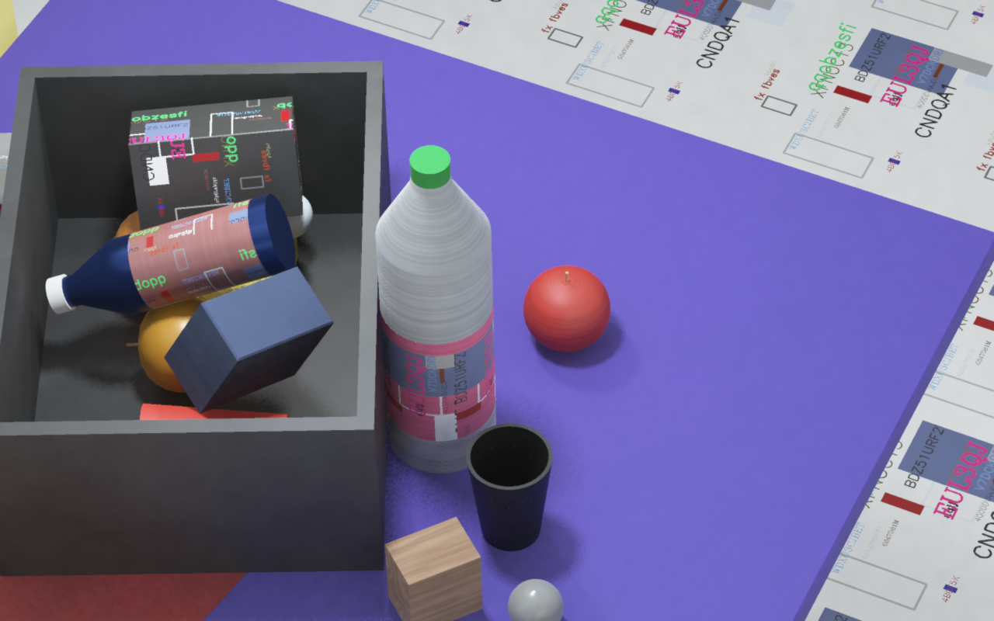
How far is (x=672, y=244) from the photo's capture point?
9.039ft

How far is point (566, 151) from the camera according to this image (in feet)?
9.296

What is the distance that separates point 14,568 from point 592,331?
505 millimetres

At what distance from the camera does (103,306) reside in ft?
8.517

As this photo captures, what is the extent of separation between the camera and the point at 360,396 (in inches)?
95.24

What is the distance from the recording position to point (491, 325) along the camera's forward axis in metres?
2.506

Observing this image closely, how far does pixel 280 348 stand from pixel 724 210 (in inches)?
18.25

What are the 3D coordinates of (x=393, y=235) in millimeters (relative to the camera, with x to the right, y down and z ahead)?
(-78, -56, 2421)

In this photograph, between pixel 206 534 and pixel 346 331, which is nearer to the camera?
pixel 206 534

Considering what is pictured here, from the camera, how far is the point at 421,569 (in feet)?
8.008

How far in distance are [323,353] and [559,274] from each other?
0.208 m

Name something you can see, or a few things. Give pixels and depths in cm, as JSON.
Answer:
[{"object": "cup", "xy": [509, 483], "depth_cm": 254.5}]

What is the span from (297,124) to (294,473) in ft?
1.271

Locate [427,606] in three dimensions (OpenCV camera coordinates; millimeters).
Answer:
(-53, 226, 2461)

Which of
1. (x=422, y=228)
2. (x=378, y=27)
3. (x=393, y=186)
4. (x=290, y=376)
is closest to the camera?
(x=422, y=228)

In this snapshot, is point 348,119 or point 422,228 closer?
point 422,228

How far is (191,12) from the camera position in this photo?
2.965m

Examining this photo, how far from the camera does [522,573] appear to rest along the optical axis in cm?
251.9
